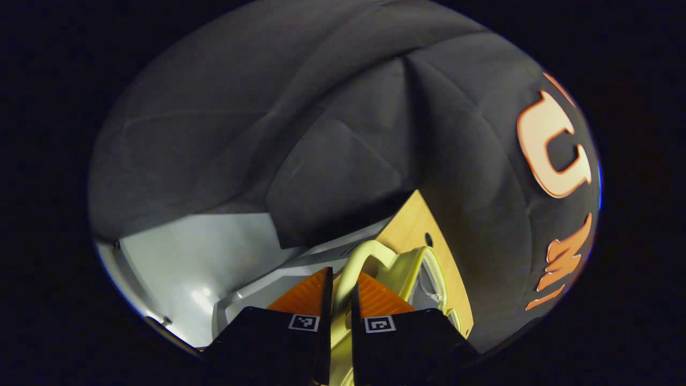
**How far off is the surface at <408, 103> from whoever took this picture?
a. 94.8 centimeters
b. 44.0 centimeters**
b

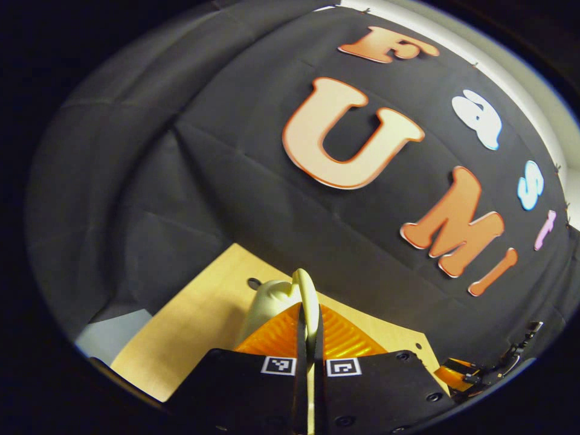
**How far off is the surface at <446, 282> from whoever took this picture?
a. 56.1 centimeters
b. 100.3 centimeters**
a

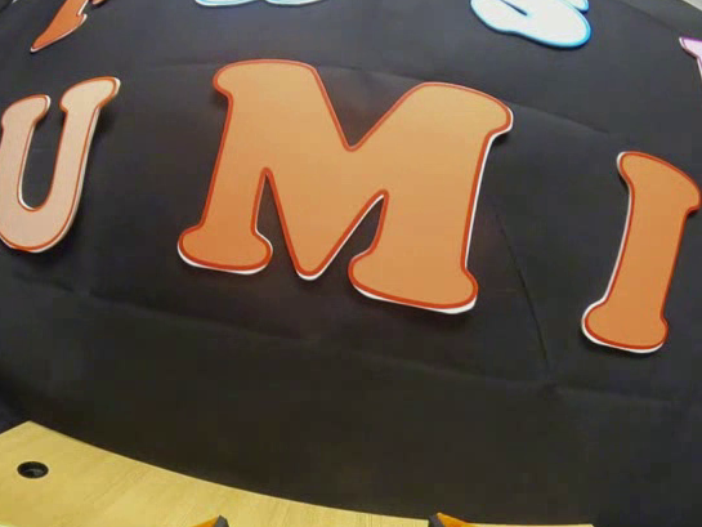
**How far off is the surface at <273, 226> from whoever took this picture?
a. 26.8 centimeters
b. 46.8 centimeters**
b

